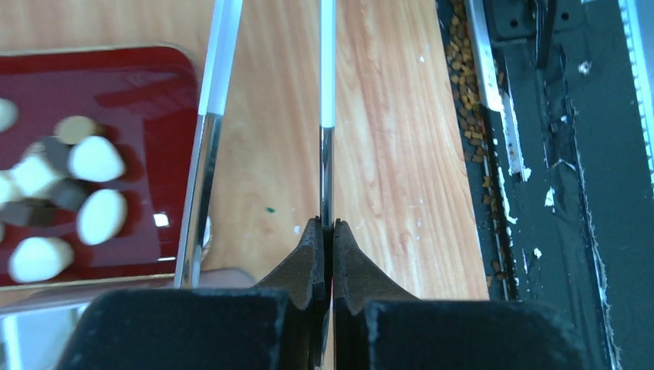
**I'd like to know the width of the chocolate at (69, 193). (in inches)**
0.9 inches

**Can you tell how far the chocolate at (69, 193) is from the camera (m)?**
0.235 meters

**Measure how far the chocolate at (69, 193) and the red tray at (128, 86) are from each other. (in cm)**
8.9 centimeters

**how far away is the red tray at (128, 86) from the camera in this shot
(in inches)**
10.0 inches

